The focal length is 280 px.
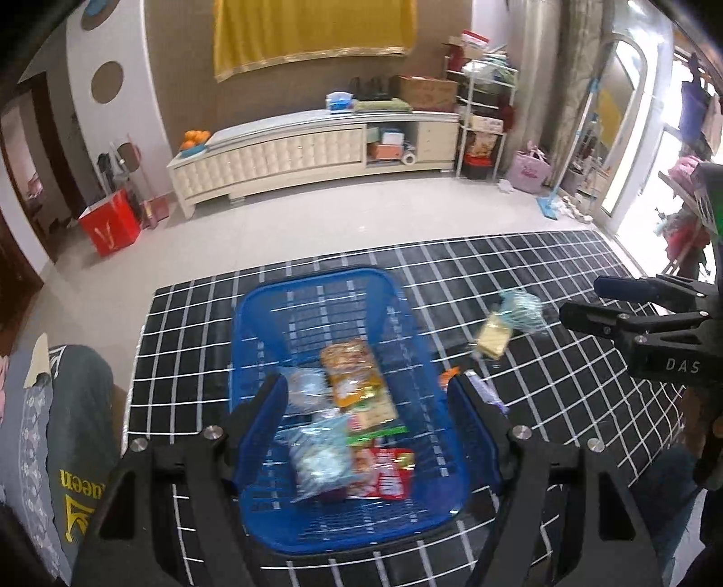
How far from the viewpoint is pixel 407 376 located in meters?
0.28

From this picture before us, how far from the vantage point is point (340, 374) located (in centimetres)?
33.3

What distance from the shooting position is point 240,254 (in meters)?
1.16

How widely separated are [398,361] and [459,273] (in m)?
0.24

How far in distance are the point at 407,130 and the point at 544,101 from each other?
97.8cm

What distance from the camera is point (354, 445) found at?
276mm

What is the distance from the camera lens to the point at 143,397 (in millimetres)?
311

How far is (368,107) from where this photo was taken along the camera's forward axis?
121.6cm

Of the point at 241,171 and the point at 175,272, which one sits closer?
the point at 175,272

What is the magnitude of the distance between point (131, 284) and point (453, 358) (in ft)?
4.98

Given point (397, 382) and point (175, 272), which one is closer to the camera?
point (397, 382)

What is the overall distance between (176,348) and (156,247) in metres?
1.29

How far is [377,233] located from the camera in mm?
1226

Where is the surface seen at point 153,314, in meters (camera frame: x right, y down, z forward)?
(-0.402, 0.020, 0.412)

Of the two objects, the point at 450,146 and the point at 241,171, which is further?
the point at 450,146

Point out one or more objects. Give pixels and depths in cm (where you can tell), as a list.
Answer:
- black grid-patterned table [565, 361]: 34.7 cm
- red box [111, 228]
- shelf rack [471, 92]: 114.5 cm
- cream cabinet [312, 149]: 131.1 cm
- blue plastic basket [316, 289]: 30.1 cm

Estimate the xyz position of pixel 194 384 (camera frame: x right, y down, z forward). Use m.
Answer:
(-0.250, 0.117, 0.335)

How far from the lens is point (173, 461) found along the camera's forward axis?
5.8 cm
